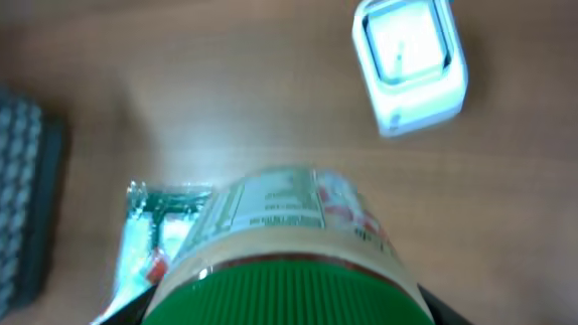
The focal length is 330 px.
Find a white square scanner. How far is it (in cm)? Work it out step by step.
Pixel: (410, 62)
Opposite edges: (363, 73), (459, 45)
Apparent size = √((459 - 363)² + (73 - 45)²) = 100 px
True size ≈ 9.3 cm
Depth = focal length · true size / apparent size = 330 · 9.3 / 100 = 30.7 cm
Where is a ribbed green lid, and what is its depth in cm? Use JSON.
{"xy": [283, 307], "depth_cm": 5.7}
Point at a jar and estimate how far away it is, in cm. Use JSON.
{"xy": [285, 206], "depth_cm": 8.3}
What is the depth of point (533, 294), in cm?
31.5
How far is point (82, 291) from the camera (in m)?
0.485
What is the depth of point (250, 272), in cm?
6.5
